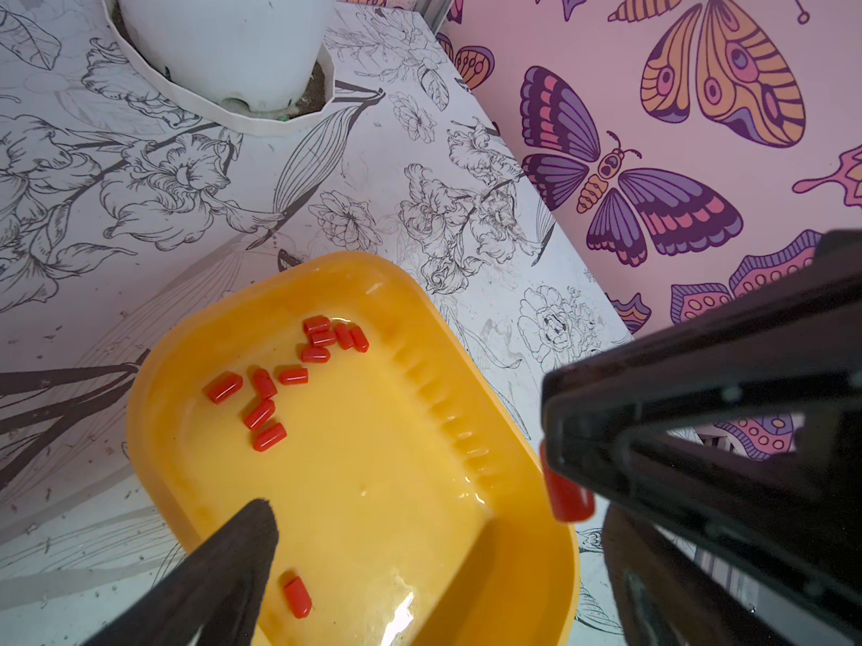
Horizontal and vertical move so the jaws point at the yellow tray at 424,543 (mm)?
11 to the left, then 152 down
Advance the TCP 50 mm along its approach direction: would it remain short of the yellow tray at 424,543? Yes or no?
Yes.
